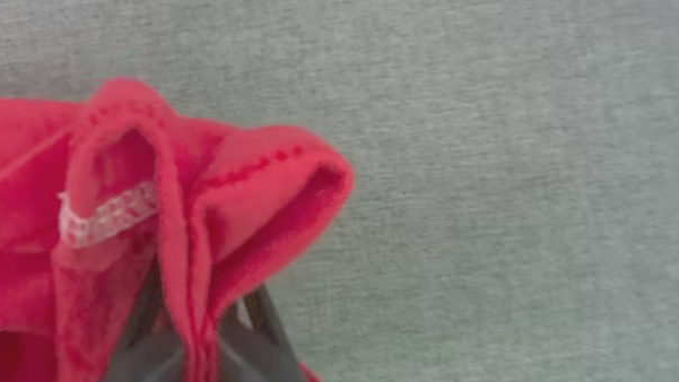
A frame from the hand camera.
Input: distance camera point (615,349)
In millimeters, please.
Output: About 173 millimeters
Input: Let me check the distance from point (384,153) to point (615,349). In millimeters, please.
Output: About 80 millimeters
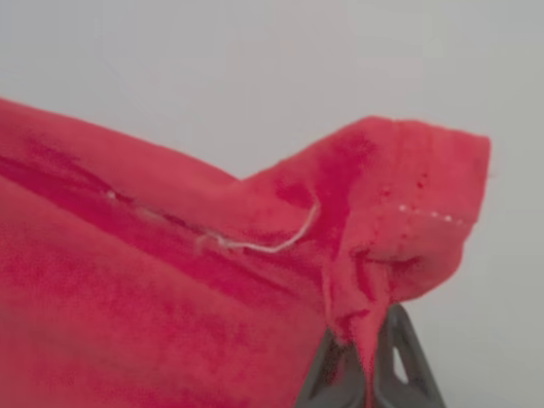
Input: distance camera point (397,29)
In millimeters, please.
Output: About 327 millimeters
Input: Let me check the distance from point (101,47) to point (397,29). In millimeters, please.
Output: About 240 millimeters
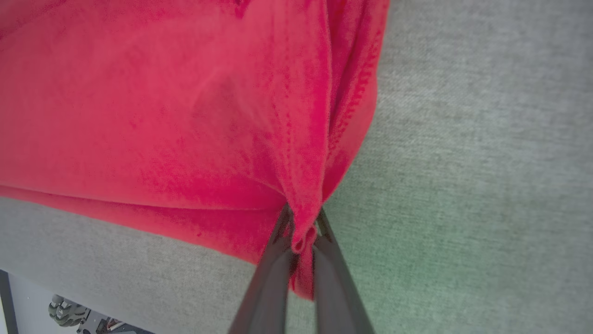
Input: distance camera point (423,210)
In millimeters, please.
Output: About 90 millimeters
Input: Let me check the distance from point (331,24) to point (146,182). In millimeters, please.
Output: About 103 millimeters
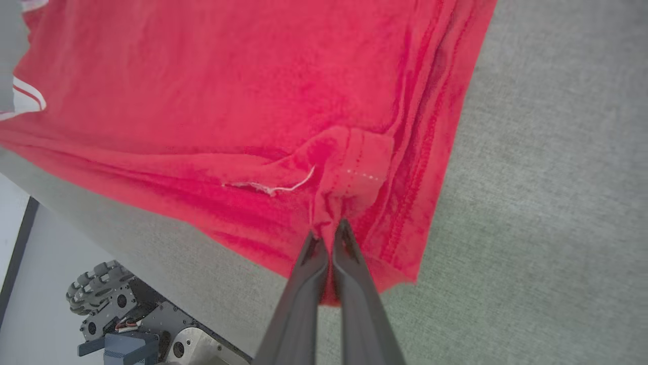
Input: distance camera point (79,144)
In millimeters, please.
Output: About 204 millimeters
Input: Let me check the distance from point (601,133) to point (563,228). In millimeters, please.
Output: About 50 millimeters
